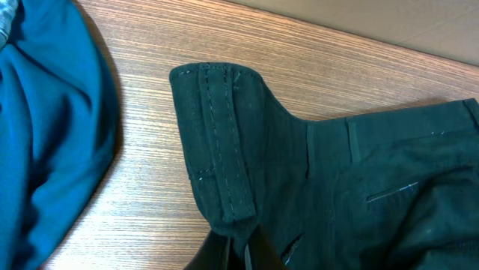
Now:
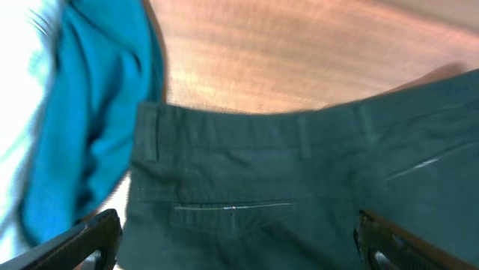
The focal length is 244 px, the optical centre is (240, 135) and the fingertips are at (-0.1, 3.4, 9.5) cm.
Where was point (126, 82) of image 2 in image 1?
[75, 122]
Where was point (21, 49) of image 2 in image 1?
out of view
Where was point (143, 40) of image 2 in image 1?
[93, 77]
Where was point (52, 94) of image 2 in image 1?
out of view
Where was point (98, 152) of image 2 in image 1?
[38, 202]
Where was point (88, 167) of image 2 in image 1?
[28, 220]
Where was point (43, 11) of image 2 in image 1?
out of view
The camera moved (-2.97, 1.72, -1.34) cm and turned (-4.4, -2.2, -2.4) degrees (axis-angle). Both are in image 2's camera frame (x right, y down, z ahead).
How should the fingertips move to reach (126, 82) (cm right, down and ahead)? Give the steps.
Match in image 1: (75, 122)
Lens distortion: small
Corrected for the turn = (75, 122) rotated by (4.4, 2.2, 2.4) degrees = (88, 97)
Disparity in x = 88 - 126 = -38 px
Pixels from centre = 88 - 240 = -152 px
Depth = (focal length × move right - pixels from centre × move ahead) / disparity = (244 × (-2.97) - (-152) × (-1.34)) / (-38) = (-724.68 - 203.68) / (-38) = -928.36 / (-38) = 24.4 cm
Right of the camera = (x - centre x) × depth / focal length = (126 - 240) × 24.4 / 244 = -11.4 cm
Down from the camera = (y - centre y) × depth / focal length = (82 - 135) × 24.4 / 244 = -5.3 cm
From the fingertips = (right, down, depth) - fingertips = (-11.4, -5.3, 24.4) - (-0.1, 3.4, 9.5) = (-11.3, -8.7, 14.9) cm
Between the fingers? no
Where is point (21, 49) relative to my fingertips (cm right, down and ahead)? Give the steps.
Match in image 1: out of view, so can't triangulate
Depth ≈ 20.6 cm
Right of the camera ≈ -18.7 cm
Down from the camera ≈ -7.4 cm
From the fingertips = (right, down, depth) - fingertips = (-18.7, -7.4, 20.6) - (-0.1, 3.4, 9.5) = (-18.6, -10.8, 11.1) cm
Between the fingers? no
